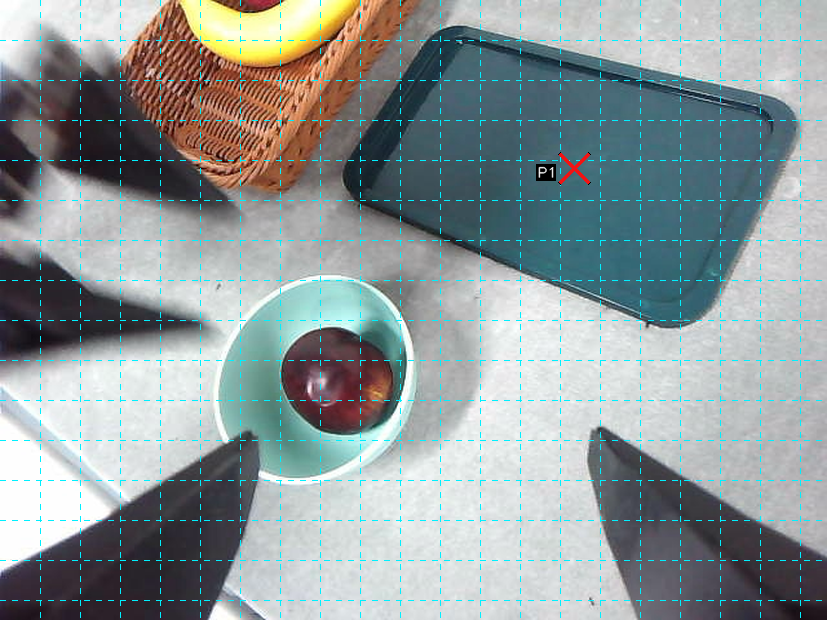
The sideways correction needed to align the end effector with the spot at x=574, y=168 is 10cm right.
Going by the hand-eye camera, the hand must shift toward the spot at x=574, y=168 up.
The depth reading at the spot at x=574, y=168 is 38cm.
